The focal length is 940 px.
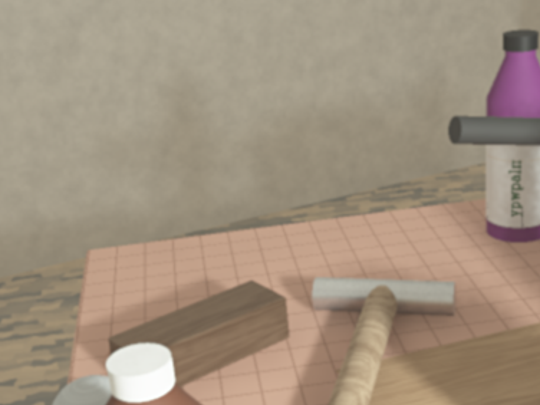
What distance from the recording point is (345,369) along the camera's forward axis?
0.623 m

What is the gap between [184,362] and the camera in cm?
66.2

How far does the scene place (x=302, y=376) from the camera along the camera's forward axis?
2.179 feet

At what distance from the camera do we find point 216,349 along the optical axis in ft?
2.220
